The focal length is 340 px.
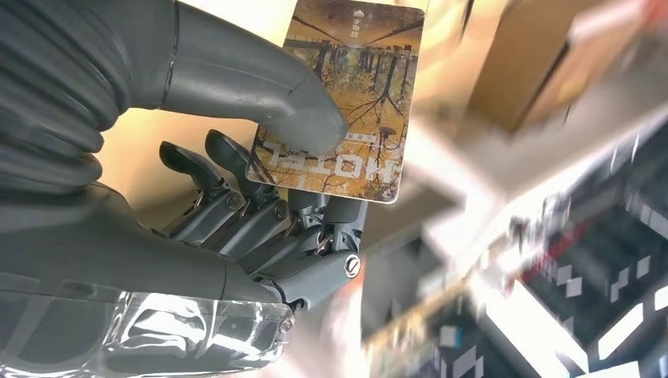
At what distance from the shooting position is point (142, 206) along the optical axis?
0.470 metres

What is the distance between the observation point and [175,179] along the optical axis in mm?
469
